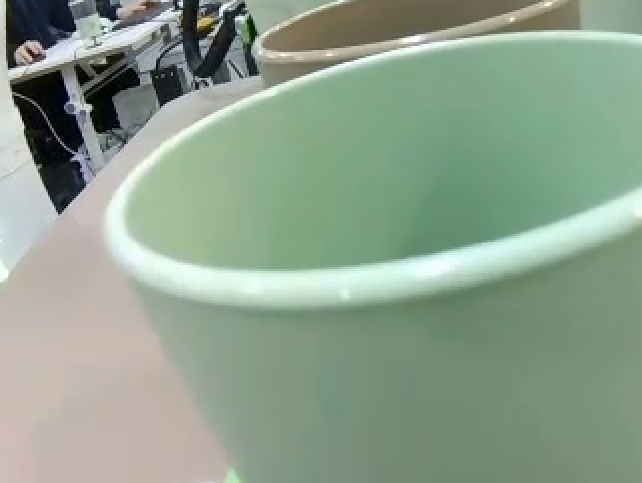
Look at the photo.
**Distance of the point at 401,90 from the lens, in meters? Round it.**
~0.12 m

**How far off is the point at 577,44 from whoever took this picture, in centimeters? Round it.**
~11 cm

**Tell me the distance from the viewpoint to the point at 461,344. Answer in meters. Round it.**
~0.06 m

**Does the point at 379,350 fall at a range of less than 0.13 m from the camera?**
yes

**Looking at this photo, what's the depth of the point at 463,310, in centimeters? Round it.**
~6 cm

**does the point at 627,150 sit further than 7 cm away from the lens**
yes

